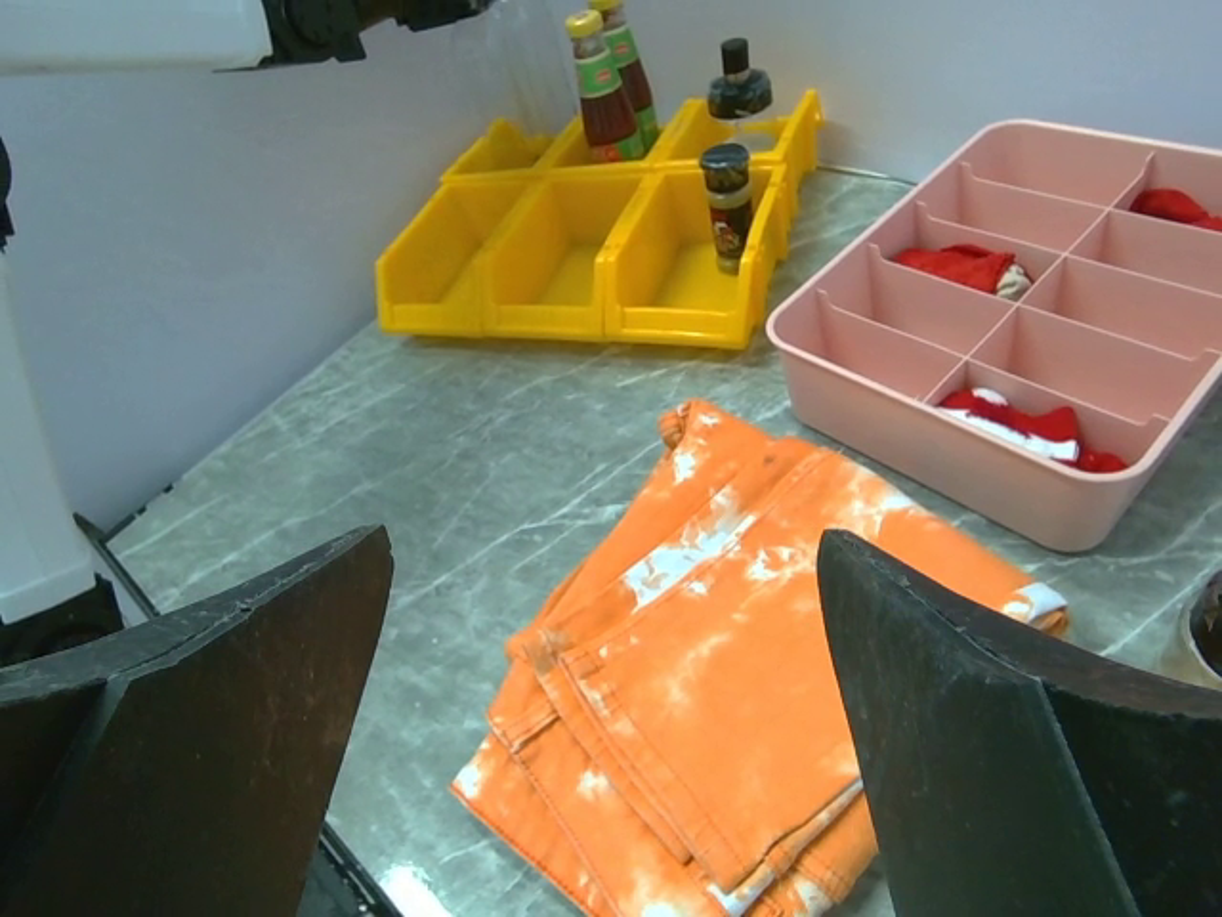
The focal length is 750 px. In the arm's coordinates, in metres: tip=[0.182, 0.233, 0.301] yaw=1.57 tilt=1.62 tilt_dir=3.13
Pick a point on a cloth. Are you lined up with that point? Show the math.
Cloth: pixel (663, 763)
Where the gripper would land if lowered straight down: (772, 876)
Gap right in the picture ≈ -0.049 m
Gap up in the picture ≈ 0.057 m
Picture right, in the arm's axes = (cos(yaw), sin(yaw)) = (cos(1.57), sin(1.57)) = (0.001, 1.000)
Picture up, in the arm's axes = (-sin(yaw), cos(yaw)) = (-1.000, 0.001)
Move = gap right × picture right + gap up × picture up = -0.049 × (0.001, 1.000) + 0.057 × (-1.000, 0.001) = (-0.057, -0.049) m
Target = tip + move = (0.182, 0.233) + (-0.057, -0.049) = (0.125, 0.184) m
Length of the move = √((-0.057)² + (-0.049)²) = 0.075 m
Lined up (within 0.02 m)? 0.075 ≥ 0.02, so no
